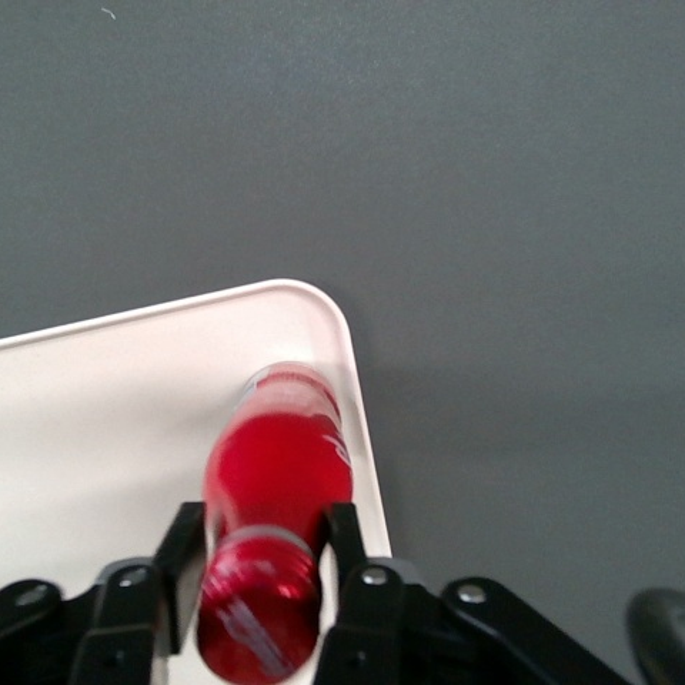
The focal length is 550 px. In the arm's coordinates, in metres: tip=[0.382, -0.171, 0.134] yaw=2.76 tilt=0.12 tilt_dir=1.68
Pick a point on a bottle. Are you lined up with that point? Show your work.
Bottle: pixel (274, 485)
Spot straight below the gripper: (260, 532)
Offset right in the image ~ 0.005 m
Offset up in the image ~ 0.018 m
Image right, in the arm's axes = (cos(yaw), sin(yaw)) = (cos(2.76), sin(2.76)) = (-0.928, 0.372)
Image up, in the arm's axes = (-sin(yaw), cos(yaw)) = (-0.372, -0.928)
Move = offset right * image right + offset up * image up = 0.005 * (-0.928, 0.372) + 0.018 * (-0.372, -0.928) = (-0.011, -0.015) m
New position = tip + move = (0.382, -0.171) + (-0.011, -0.015) = (0.371, -0.186) m
Length of the move = sqrt((-0.011)**2 + (-0.015)**2) = 0.019 m
Lined up (within 0.02 m)? 0.019 < 0.02, so yes
